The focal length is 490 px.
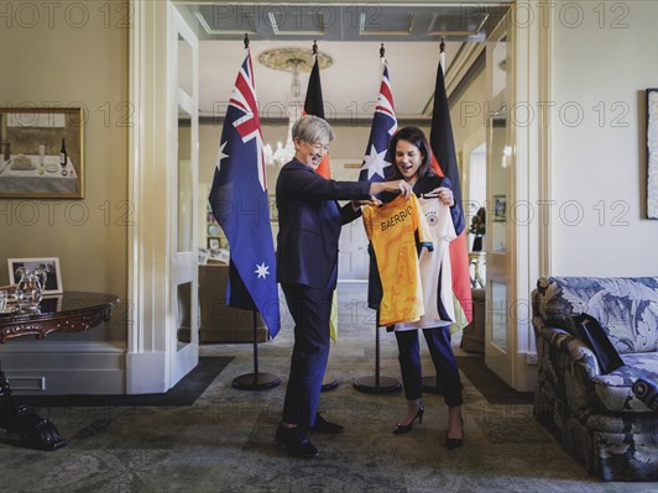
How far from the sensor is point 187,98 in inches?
143

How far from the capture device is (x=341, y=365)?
154 inches

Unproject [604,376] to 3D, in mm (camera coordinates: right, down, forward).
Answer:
(1122, 530, 1984)

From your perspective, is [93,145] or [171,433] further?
[93,145]

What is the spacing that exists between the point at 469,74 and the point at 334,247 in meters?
4.64

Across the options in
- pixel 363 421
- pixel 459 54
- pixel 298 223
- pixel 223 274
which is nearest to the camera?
pixel 298 223

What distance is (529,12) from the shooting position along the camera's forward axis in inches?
122

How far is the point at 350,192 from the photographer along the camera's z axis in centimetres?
207

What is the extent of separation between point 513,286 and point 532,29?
1.64 metres

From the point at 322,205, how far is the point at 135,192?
1.51 meters

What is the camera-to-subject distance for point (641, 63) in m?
3.08

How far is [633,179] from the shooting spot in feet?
10.1

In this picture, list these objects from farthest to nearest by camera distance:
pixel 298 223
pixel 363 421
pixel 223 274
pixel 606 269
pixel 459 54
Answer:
pixel 459 54, pixel 223 274, pixel 606 269, pixel 363 421, pixel 298 223

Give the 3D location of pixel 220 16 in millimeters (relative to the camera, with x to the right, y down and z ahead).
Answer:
(-758, -1611, 3436)

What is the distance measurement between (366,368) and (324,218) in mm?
1926

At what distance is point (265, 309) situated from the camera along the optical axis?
116 inches

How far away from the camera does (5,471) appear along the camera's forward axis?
2.07 metres

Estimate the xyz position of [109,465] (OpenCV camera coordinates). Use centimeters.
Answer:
(-95, 94, 212)

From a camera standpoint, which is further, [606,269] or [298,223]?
[606,269]

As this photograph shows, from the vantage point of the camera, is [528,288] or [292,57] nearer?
[528,288]

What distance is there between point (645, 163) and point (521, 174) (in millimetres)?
770

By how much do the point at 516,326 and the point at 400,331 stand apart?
1.19m

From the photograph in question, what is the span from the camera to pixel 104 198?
10.4ft
